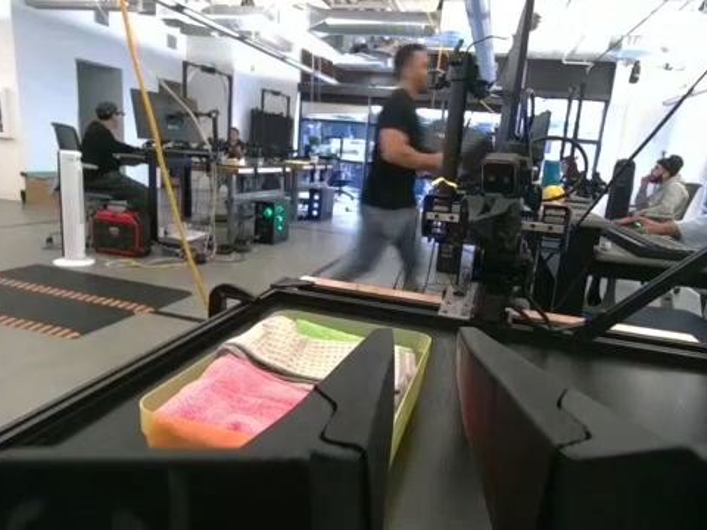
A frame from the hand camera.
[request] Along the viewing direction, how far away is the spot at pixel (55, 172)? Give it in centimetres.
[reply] 556.4 centimetres
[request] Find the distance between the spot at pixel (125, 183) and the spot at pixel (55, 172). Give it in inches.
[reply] 82.6 inches
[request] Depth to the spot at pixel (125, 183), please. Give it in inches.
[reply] 161.4 inches
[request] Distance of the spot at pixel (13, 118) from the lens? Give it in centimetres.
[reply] 539.8 centimetres
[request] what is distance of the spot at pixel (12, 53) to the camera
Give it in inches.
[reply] 207.0 inches
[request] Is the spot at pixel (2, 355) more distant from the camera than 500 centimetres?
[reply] No
